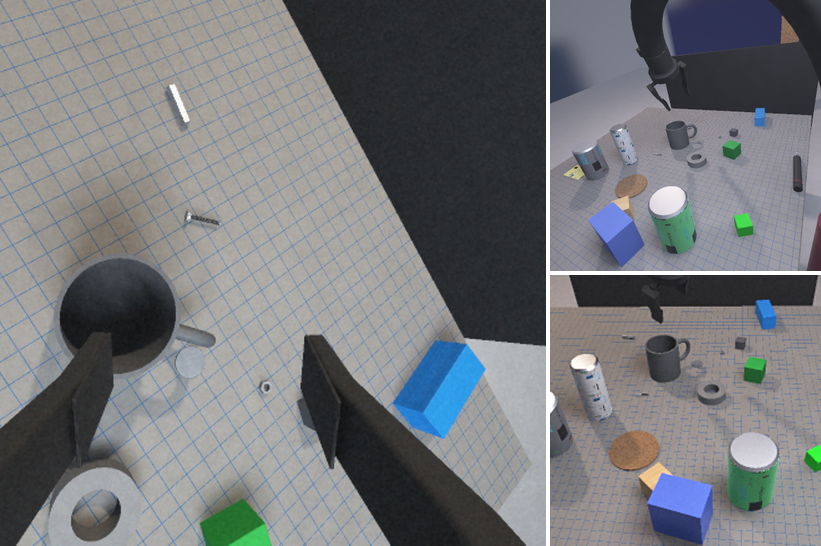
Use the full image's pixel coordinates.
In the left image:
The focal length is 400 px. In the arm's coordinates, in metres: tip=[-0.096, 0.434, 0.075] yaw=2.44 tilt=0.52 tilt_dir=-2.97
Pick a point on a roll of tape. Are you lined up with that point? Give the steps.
Roll of tape: pixel (84, 483)
Spot straight below the gripper: (136, 330)
Error right in the picture ≈ -0.034 m
Error up in the picture ≈ -0.098 m
Picture right, in the arm's axes = (cos(yaw), sin(yaw)) = (cos(2.44), sin(2.44)) = (-0.764, 0.645)
Picture up, in the arm's axes = (-sin(yaw), cos(yaw)) = (-0.645, -0.764)
Move = error right × picture right + error up × picture up = -0.034 × (-0.764, 0.645) + (-0.098) × (-0.645, -0.764) = (0.089, 0.053) m
Target = tip + move = (-0.096, 0.434) + (0.089, 0.053) = (-0.007, 0.487) m
Length of the move = √(0.089² + 0.053²) = 0.104 m
Lined up (within 0.02 m)? 0.104 ≥ 0.02, so no
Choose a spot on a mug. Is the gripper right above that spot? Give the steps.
Mug: pixel (124, 312)
Spot straight below the gripper: (136, 330)
Error right in the picture ≈ -0.009 m
Error up in the picture ≈ 0.014 m
Picture right, in the arm's axes = (cos(yaw), sin(yaw)) = (cos(2.44), sin(2.44)) = (-0.764, 0.645)
Picture up, in the arm's axes = (-sin(yaw), cos(yaw)) = (-0.645, -0.764)
Move = error right × picture right + error up × picture up = -0.009 × (-0.764, 0.645) + 0.014 × (-0.645, -0.764) = (-0.002, -0.017) m
Target = tip + move = (-0.096, 0.434) + (-0.002, -0.017) = (-0.098, 0.417) m
Length of the move = √((-0.002)² + (-0.017)²) = 0.017 m
Lined up (within 0.02 m)? 0.017 < 0.02, so yes
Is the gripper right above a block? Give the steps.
Block: pixel (439, 388)
Spot straight below the gripper: (136, 330)
Error right in the picture ≈ 0.271 m
Error up in the picture ≈ -0.054 m
Picture right, in the arm's axes = (cos(yaw), sin(yaw)) = (cos(2.44), sin(2.44)) = (-0.764, 0.645)
Picture up, in the arm's axes = (-sin(yaw), cos(yaw)) = (-0.645, -0.764)
Move = error right × picture right + error up × picture up = 0.271 × (-0.764, 0.645) + (-0.054) × (-0.645, -0.764) = (-0.172, 0.216) m
Target = tip + move = (-0.096, 0.434) + (-0.172, 0.216) = (-0.268, 0.650) m
Length of the move = √((-0.172)² + 0.216²) = 0.276 m
Lined up (within 0.02 m)? 0.276 ≥ 0.02, so no
